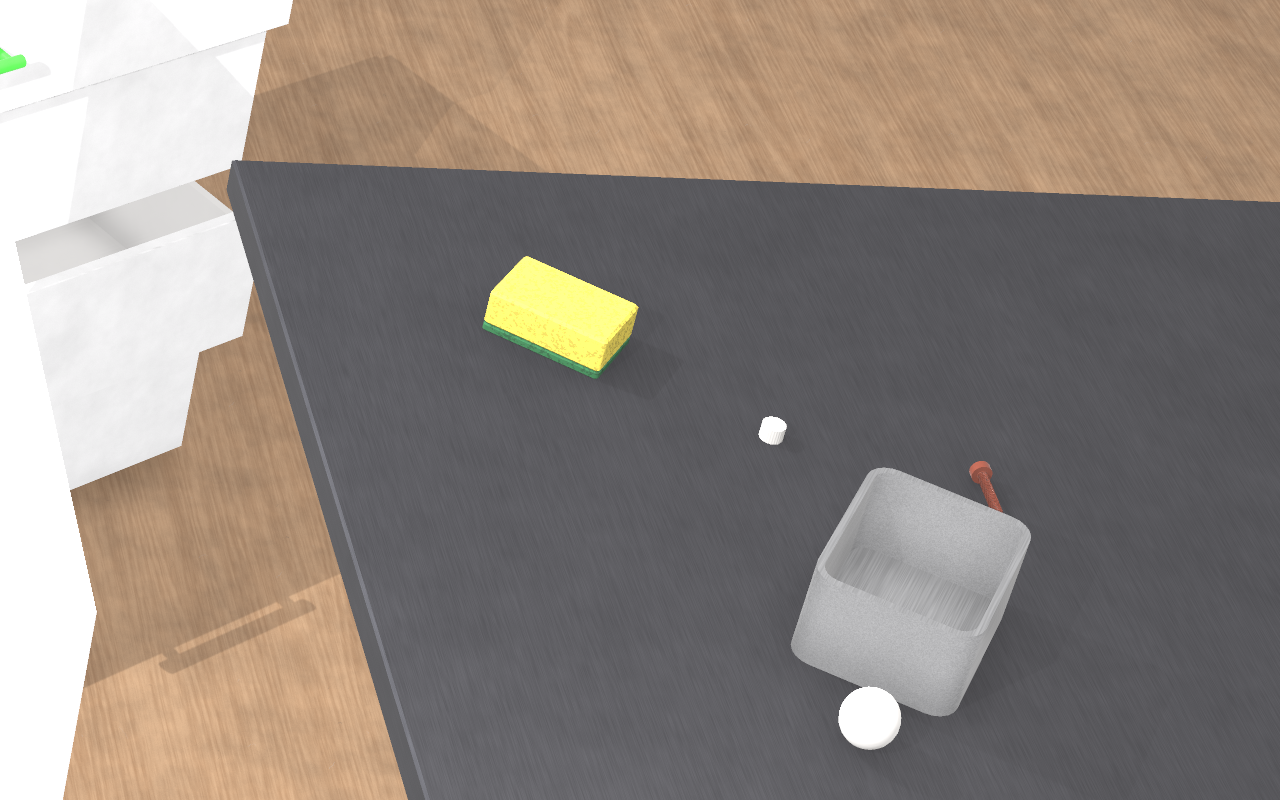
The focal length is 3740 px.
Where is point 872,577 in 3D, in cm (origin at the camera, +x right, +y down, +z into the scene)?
(15.7, 12.0, 252.0)

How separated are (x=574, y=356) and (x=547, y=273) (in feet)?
0.237

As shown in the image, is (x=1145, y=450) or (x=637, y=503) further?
(x=1145, y=450)

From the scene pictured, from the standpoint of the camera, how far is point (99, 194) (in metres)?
3.280

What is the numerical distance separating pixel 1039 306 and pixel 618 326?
380 mm

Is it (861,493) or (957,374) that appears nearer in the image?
(861,493)

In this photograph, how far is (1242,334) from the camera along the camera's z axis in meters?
2.875

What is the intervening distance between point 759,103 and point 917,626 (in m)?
2.061

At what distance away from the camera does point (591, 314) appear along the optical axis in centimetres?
264.0

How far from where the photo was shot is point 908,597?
2512 millimetres

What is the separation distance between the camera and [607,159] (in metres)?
4.219

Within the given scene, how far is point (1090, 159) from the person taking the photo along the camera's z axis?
4.459 m

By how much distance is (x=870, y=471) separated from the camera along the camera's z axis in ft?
8.213

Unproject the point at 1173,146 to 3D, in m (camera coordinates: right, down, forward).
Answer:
(0.646, -0.307, 4.528)

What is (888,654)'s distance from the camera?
7.904 ft

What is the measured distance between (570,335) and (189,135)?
0.806 metres

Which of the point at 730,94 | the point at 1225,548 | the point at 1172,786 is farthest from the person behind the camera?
the point at 730,94
